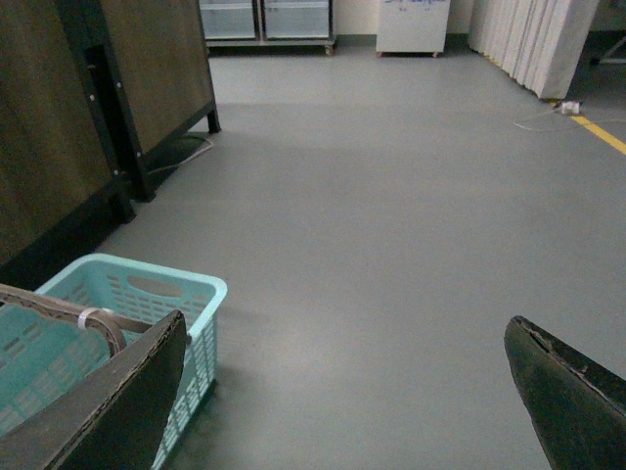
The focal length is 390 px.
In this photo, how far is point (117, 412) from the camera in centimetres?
7.0

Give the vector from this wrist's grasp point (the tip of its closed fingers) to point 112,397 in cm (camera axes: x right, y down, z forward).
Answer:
(-4.4, 0.6, -3.1)

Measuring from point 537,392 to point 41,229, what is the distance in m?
0.98

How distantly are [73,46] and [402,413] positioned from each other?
1.03 meters

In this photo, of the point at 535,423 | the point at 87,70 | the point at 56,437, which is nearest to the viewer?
the point at 56,437

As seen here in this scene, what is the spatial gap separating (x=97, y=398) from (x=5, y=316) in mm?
602

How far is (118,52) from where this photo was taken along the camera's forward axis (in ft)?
3.31

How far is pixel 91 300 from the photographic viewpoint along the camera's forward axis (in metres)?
0.65

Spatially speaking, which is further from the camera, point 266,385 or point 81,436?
point 266,385

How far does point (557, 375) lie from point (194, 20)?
5.425 ft

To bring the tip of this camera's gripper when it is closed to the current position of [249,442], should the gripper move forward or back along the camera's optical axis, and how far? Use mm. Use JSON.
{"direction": "forward", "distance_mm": 499}

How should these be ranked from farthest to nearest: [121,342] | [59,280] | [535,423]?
1. [59,280]
2. [121,342]
3. [535,423]

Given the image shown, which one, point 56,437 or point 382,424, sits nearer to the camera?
point 56,437

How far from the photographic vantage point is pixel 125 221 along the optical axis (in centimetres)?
113.2

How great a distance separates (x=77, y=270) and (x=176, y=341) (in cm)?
62.4

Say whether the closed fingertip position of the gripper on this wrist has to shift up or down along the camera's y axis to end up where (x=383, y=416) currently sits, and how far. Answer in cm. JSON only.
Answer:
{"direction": "down", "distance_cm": 26.4}

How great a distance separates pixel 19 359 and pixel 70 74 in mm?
660

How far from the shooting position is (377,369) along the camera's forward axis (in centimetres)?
69.7

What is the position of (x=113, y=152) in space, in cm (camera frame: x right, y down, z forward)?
(-53.1, -23.3, 103.0)

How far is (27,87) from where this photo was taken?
78.9 centimetres

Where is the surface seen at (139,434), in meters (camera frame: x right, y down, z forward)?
(-0.035, 0.039, 0.078)

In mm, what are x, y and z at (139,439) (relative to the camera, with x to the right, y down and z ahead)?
(-35, 40, 78)

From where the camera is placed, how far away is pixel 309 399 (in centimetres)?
65.6

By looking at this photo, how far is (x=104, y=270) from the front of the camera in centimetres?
63.1

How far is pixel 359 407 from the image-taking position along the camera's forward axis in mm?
641

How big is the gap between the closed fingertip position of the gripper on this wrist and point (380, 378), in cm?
63.2
